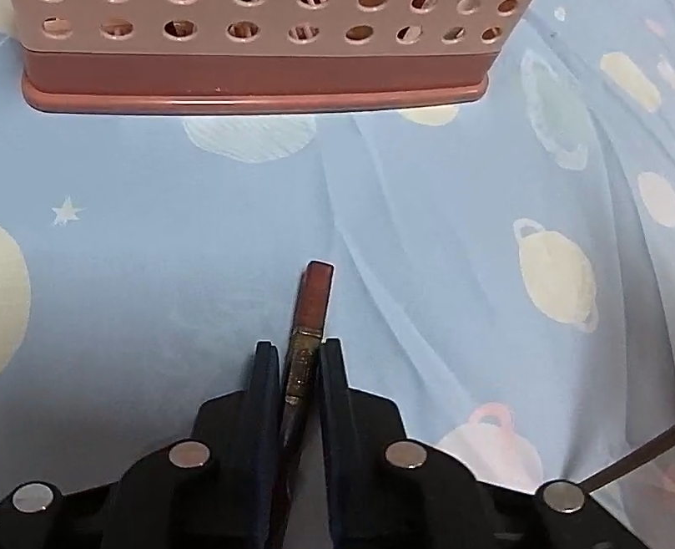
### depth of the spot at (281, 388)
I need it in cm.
12.7 cm

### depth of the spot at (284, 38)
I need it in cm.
14.5 cm

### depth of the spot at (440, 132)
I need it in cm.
18.5 cm

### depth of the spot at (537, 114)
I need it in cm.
20.5 cm

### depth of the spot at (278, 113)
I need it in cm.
16.9 cm

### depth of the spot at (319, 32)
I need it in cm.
14.6 cm

